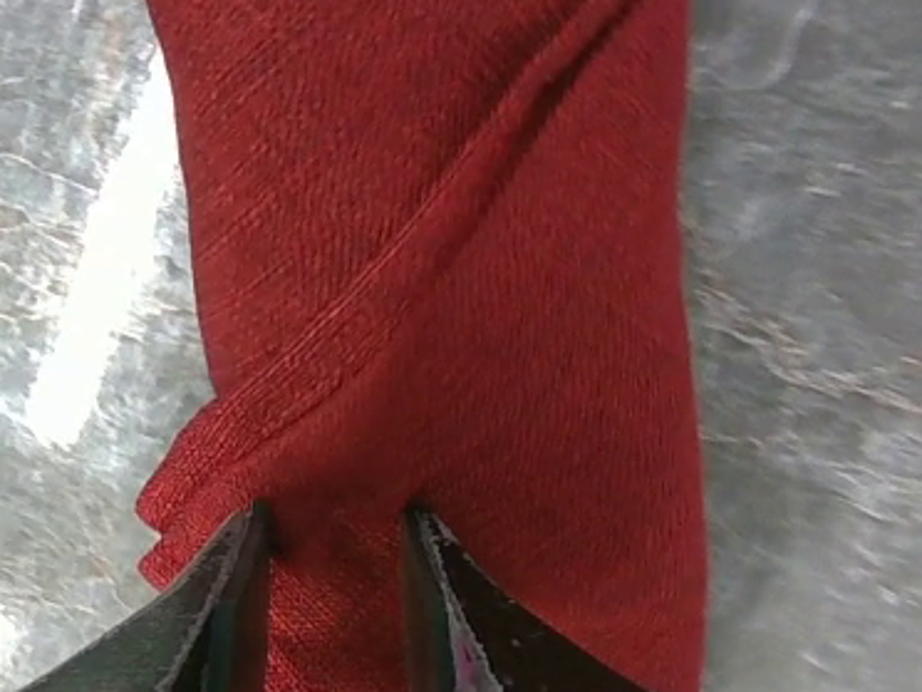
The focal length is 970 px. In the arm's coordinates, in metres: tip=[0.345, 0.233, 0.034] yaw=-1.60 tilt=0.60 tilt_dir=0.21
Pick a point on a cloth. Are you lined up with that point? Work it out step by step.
Cloth: pixel (420, 6)
Spot straight below the gripper: (334, 534)
Offset right in the image ~ 0.013 m
Offset up in the image ~ 0.074 m
Image right, in the arm's axes = (cos(yaw), sin(yaw)) = (cos(-1.60), sin(-1.60)) = (-0.029, -1.000)
Image up, in the arm's axes = (-sin(yaw), cos(yaw)) = (1.000, -0.029)
Move = offset right * image right + offset up * image up = 0.013 * (-0.029, -1.000) + 0.074 * (1.000, -0.029) = (0.074, -0.015) m
Goal = tip + move = (0.345, 0.233) + (0.074, -0.015) = (0.419, 0.218) m
Distance to move = sqrt(0.074**2 + (-0.015)**2) = 0.076 m
Lined up (within 0.02 m)? 0.076 >= 0.02, so no
